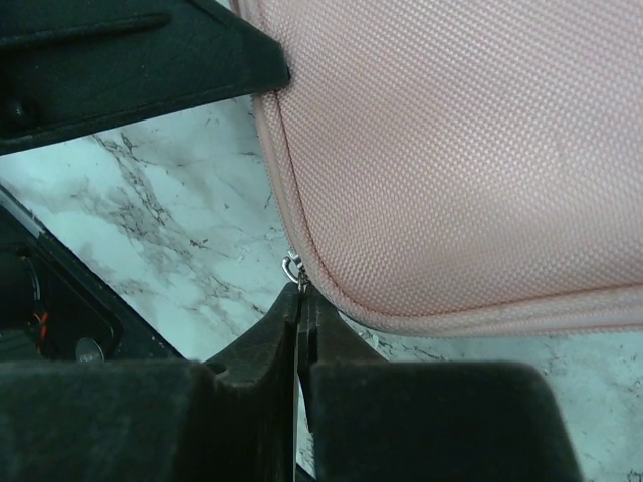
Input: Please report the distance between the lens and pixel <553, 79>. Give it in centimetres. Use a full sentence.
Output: The estimated depth of pixel <553, 79> from the camera is 9.6 centimetres.
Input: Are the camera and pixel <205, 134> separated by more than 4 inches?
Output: Yep.
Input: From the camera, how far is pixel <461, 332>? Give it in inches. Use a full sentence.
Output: Along the camera's viewing axis, pixel <461, 332> is 4.2 inches out.
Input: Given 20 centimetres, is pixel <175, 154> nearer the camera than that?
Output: Nope.
